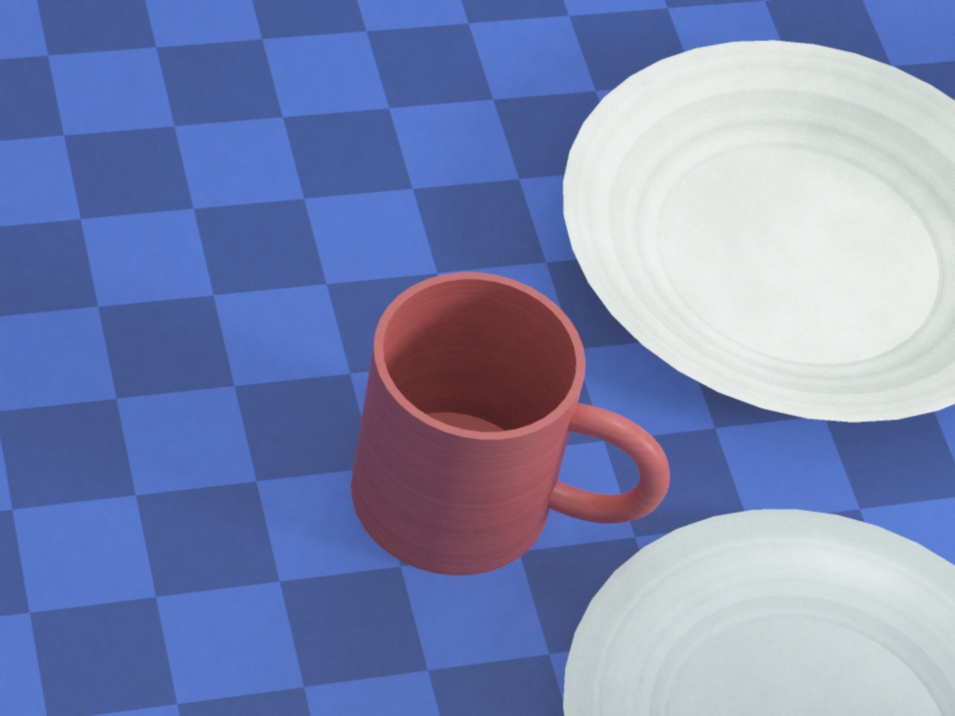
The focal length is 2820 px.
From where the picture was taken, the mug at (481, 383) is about 38.7 inches away.
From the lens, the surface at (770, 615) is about 37.8 inches away.
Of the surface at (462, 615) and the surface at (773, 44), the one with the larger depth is the surface at (773, 44).
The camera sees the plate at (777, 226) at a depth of 42.3 inches.
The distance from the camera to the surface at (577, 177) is 41.4 inches.
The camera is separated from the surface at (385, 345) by 36.8 inches.
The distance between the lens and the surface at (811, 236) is 42.2 inches.
